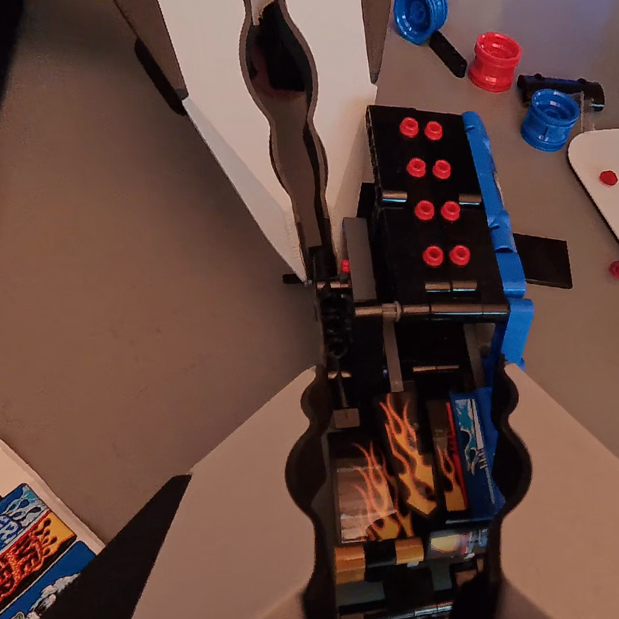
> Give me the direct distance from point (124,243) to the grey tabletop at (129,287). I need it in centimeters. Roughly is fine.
3
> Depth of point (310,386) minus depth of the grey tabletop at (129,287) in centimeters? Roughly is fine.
-13
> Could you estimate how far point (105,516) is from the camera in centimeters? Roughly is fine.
18
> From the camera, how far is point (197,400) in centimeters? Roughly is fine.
21
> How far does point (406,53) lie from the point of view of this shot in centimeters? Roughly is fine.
37
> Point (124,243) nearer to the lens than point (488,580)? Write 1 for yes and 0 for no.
0
